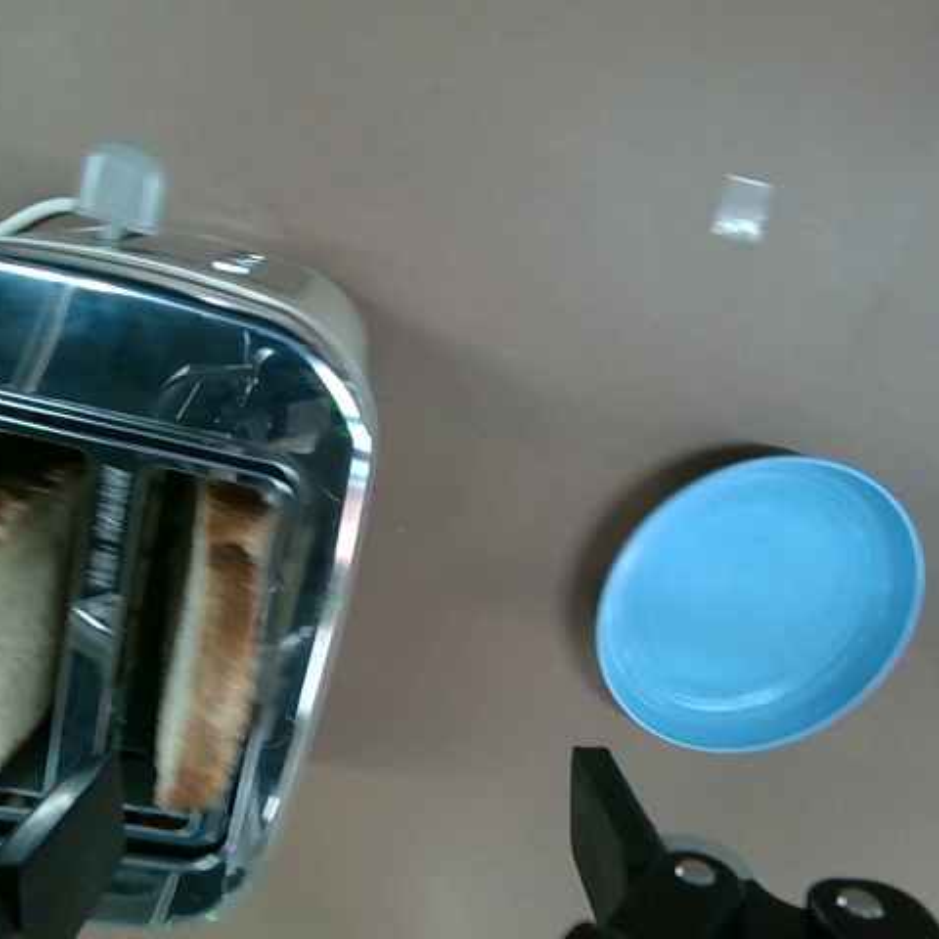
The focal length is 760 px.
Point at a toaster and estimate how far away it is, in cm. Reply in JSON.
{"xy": [100, 568], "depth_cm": 23.6}
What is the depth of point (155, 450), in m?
0.224
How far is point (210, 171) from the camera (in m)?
0.366
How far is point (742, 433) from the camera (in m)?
0.432
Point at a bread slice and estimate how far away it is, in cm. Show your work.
Pixel: (214, 646)
Edges: (187, 810), (243, 498)
Apparent span = √((243 − 187)² + (810 − 498)²) = 317 px
Physical span ≈ 9.7 cm
Depth = focal length × physical span / apparent span = 760 × 9.7 / 317 = 23.3 cm
